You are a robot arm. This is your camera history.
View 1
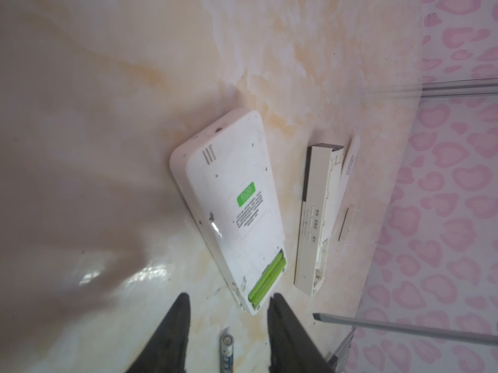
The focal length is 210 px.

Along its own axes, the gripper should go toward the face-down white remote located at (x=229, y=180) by 0.001 m right and 0.042 m up.
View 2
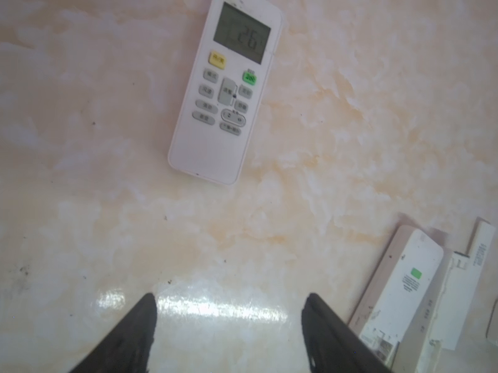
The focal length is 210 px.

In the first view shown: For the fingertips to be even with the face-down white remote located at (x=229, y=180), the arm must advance 0.036 m.
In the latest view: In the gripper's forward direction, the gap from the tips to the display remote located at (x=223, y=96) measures 0.099 m.
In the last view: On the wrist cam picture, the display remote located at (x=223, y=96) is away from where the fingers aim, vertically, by 0.074 m up.
